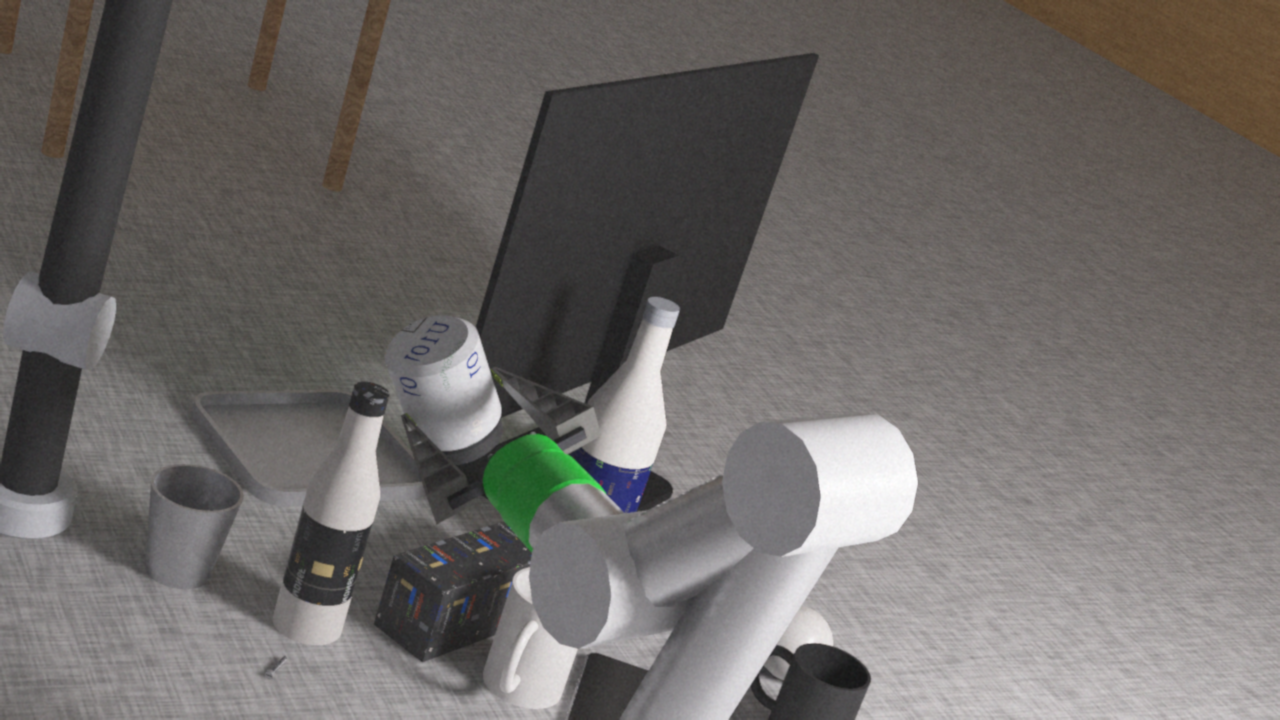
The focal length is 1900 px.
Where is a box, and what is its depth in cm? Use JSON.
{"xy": [450, 590], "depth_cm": 161.0}
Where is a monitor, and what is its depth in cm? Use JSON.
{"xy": [633, 221], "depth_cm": 185.7}
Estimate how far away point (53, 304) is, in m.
1.550
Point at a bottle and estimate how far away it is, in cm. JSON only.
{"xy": [334, 527], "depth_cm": 156.1}
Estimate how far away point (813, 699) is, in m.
1.636
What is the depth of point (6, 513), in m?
1.602
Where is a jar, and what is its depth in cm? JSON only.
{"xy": [446, 386], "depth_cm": 140.0}
